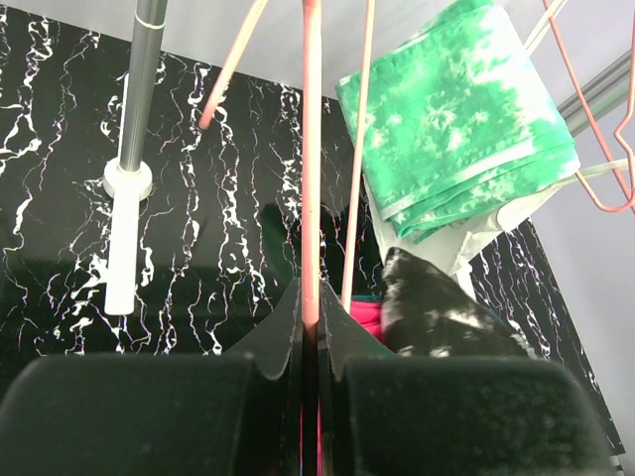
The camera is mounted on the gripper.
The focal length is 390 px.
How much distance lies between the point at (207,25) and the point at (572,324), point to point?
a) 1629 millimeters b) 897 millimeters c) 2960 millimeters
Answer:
b
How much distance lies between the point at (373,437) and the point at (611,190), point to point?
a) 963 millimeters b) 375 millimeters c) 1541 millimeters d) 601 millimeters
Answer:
a
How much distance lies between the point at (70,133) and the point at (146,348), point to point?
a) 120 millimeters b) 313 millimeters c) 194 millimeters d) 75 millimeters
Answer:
b
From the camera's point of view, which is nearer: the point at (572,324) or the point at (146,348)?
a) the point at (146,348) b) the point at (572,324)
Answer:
a
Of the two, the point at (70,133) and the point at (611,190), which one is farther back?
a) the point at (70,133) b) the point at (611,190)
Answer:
b
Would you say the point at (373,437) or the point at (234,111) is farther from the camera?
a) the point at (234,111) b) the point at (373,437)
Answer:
a
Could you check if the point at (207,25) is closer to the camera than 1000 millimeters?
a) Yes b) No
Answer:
a
